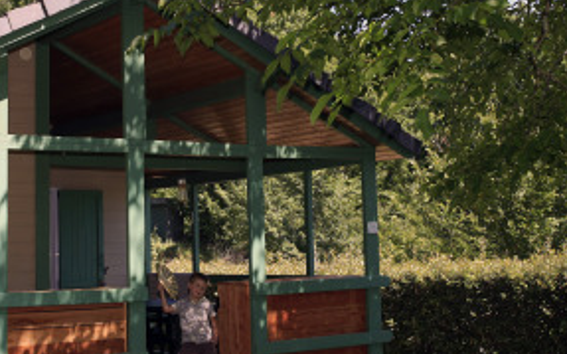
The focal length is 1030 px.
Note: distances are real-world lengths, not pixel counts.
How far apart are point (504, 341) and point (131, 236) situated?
5.92m

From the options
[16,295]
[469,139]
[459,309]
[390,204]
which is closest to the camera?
[16,295]

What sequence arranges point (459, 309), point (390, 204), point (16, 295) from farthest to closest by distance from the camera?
point (390, 204), point (459, 309), point (16, 295)

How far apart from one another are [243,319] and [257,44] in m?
3.07

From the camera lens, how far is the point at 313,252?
47.4ft

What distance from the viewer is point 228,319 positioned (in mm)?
11929

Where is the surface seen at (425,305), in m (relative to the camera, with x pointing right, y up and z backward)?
(1.97, -1.78, -14.64)

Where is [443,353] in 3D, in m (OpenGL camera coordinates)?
(2.20, -2.42, -14.60)

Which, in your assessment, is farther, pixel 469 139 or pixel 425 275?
pixel 425 275

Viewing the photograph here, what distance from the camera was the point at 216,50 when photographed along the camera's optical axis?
11620 millimetres

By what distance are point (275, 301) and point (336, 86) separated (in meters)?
4.13

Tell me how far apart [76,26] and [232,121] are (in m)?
4.61

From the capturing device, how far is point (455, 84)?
10.8 meters

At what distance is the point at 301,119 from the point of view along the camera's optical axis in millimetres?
13400

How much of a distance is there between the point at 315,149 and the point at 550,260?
13.0ft

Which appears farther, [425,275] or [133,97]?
[425,275]

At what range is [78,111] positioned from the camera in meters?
15.8

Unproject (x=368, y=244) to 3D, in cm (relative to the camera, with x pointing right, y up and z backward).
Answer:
(100, -79, -1243)

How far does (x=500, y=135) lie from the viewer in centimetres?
1135

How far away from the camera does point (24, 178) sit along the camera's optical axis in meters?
13.1

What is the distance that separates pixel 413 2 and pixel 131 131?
4.51m

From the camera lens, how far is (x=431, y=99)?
7.17m
